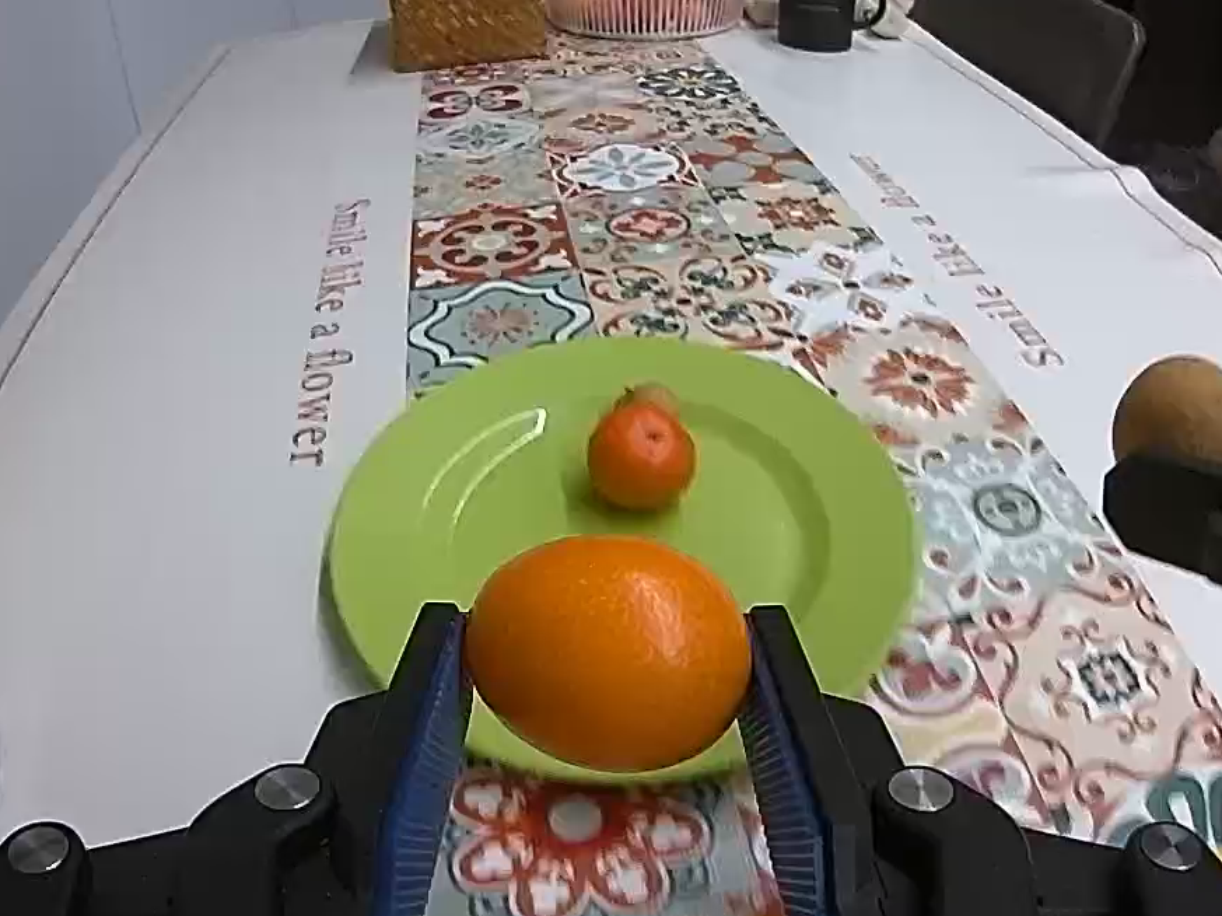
Measuring horizontal pixel position from the image's left edge, is the big orange at pixel (609, 650) farther from that edge than the black mug at pixel (819, 2)?
no
Using a depth slice that isolates whichever of the big orange at pixel (609, 650) and the small orange at pixel (641, 454) is nearer, would the slice contain the small orange at pixel (641, 454)?
no
In a depth map coloured red for near and blue for far, would the big orange at pixel (609, 650) be bluer than the black mug at pixel (819, 2)?
no
Should a person facing the camera turn left to look at the black mug at pixel (819, 2)?
yes
